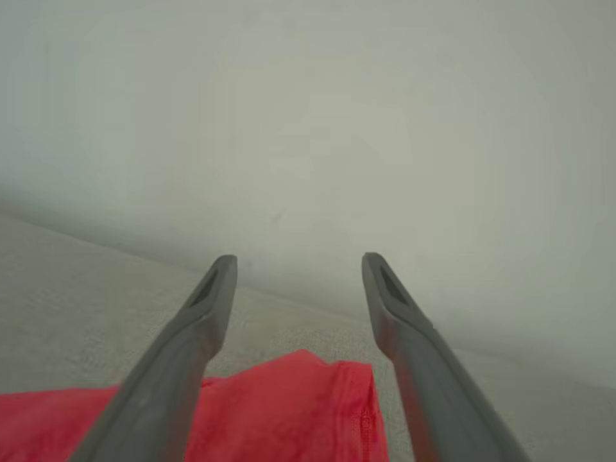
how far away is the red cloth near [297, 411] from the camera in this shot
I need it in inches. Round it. About 8 in.
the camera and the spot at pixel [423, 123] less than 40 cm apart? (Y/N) Y.
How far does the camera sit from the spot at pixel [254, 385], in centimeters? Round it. About 20 cm.
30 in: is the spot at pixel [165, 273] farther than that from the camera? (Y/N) N.
